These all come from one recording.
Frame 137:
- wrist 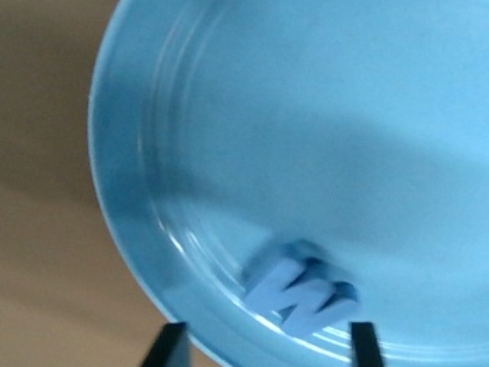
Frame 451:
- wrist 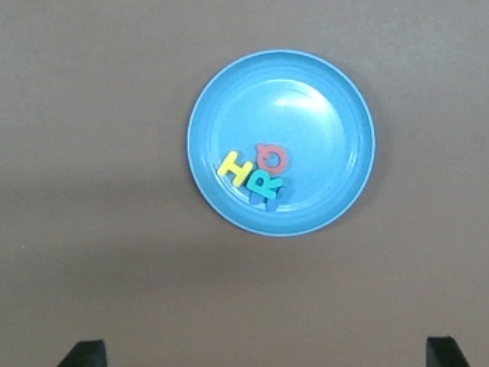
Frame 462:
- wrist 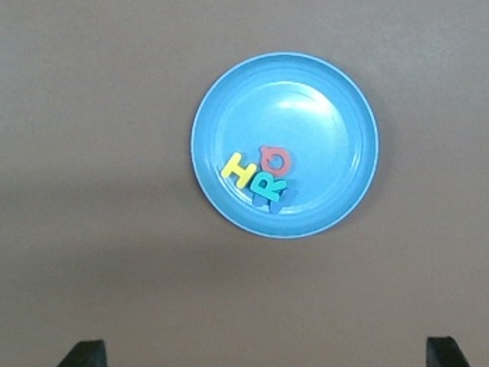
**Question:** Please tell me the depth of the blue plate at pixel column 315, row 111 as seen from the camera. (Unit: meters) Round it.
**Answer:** 0.58 m

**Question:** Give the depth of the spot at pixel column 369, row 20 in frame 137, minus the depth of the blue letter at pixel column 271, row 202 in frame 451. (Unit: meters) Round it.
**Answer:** -0.45 m

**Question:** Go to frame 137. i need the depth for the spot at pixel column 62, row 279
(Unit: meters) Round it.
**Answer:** 0.24 m

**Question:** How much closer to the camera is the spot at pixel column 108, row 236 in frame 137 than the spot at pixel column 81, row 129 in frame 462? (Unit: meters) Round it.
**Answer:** 0.39 m

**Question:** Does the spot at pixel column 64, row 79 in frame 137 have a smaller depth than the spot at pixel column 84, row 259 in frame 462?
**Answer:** yes

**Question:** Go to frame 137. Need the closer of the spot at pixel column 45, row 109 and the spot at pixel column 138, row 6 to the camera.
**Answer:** the spot at pixel column 138, row 6

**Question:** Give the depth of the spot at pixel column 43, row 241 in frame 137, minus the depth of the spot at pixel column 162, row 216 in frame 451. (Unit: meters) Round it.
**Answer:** -0.39 m

